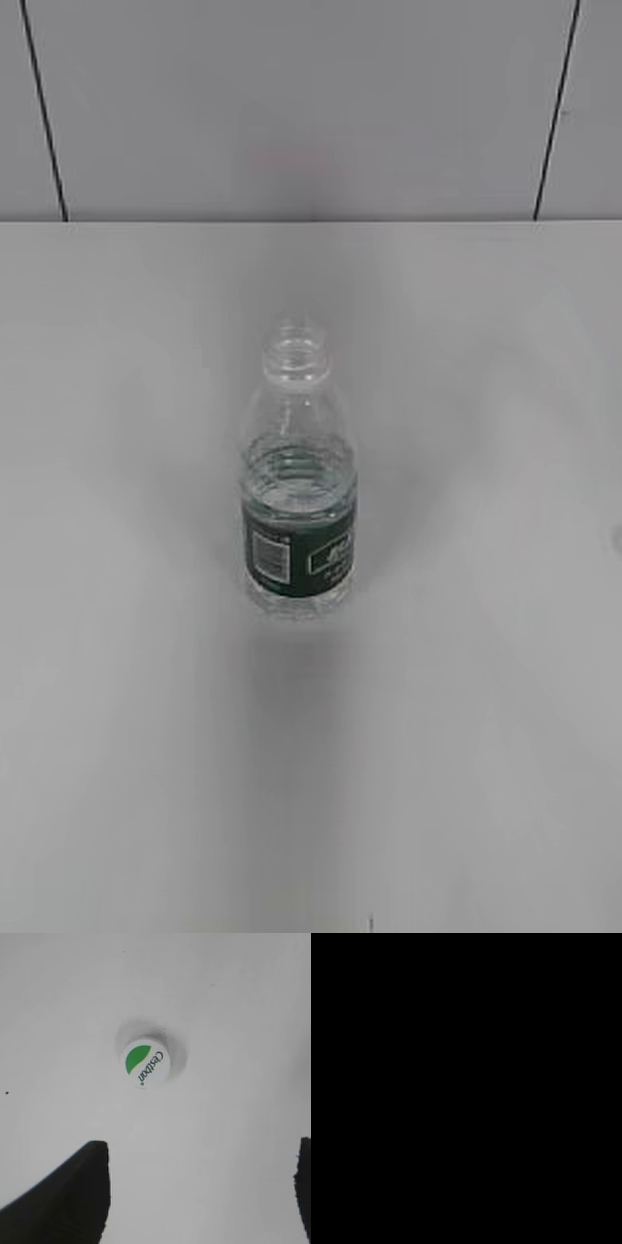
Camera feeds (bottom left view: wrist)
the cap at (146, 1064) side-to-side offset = 3 centimeters to the left.
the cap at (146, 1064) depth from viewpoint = 23 centimeters.
